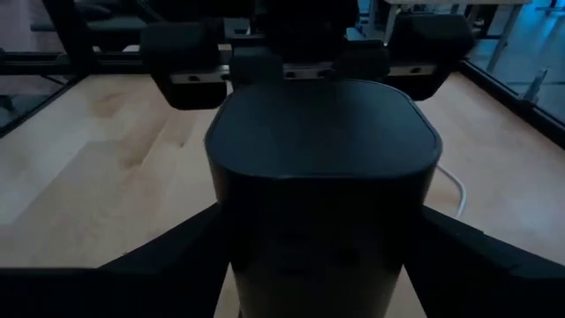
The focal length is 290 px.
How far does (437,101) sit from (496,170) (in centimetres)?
18.1

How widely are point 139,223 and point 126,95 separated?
308mm

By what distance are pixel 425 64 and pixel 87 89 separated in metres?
0.549

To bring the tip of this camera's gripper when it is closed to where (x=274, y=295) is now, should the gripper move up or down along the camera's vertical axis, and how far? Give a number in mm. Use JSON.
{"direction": "down", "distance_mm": 26}

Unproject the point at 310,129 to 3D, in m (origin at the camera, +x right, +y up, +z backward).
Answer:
(0.007, 0.009, -0.078)

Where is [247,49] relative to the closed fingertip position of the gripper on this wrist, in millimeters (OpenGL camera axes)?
(-32, 82, -54)

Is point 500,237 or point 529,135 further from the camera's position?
point 529,135

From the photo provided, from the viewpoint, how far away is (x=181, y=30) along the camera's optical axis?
162mm

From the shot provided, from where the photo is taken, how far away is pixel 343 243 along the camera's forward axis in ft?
0.252

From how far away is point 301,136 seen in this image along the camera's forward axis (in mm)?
76

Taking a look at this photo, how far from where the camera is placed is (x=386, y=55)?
0.532 feet

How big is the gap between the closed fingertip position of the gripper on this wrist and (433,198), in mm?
230

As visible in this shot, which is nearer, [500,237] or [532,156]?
[500,237]

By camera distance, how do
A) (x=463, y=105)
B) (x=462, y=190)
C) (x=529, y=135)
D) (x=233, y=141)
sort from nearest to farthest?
(x=233, y=141) → (x=462, y=190) → (x=529, y=135) → (x=463, y=105)

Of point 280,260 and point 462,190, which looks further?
point 462,190

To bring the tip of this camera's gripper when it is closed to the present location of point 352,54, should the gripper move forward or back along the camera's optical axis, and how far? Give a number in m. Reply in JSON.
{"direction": "forward", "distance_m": 0.053}

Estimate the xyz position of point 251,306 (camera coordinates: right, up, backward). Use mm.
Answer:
(-12, -54, -105)

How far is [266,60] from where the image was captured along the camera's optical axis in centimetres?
15.7

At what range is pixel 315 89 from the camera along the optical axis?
9.3 cm

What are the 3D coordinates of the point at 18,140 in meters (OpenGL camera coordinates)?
(-0.355, 0.028, -0.374)

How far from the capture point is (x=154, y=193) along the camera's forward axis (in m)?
0.296

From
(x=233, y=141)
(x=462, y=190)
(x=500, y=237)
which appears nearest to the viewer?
(x=233, y=141)

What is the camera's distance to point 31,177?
0.316 m

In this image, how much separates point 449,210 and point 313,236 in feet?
0.837

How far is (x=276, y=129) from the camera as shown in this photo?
7.9cm

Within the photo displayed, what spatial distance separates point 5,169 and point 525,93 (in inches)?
27.89

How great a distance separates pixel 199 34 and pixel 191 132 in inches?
9.64
